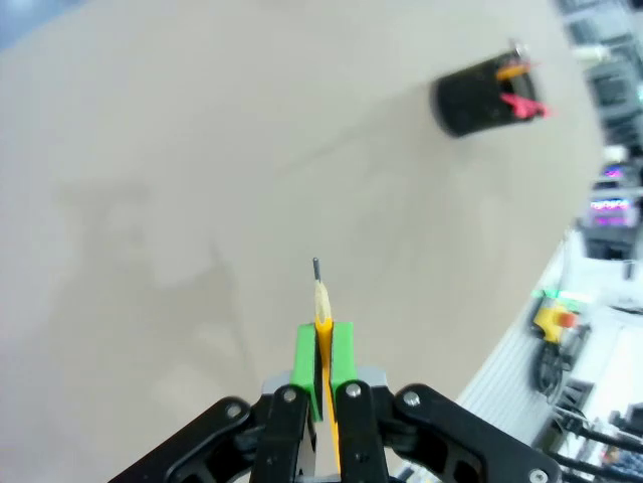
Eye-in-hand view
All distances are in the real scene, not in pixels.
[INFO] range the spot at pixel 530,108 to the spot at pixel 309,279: 29.5 cm.
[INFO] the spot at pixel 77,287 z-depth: 23.7 cm.
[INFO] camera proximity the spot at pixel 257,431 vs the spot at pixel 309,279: The spot at pixel 257,431.
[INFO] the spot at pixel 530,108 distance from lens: 32.7 cm.
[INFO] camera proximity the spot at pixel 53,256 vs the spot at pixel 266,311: The spot at pixel 53,256.
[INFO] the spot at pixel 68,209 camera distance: 23.2 cm.
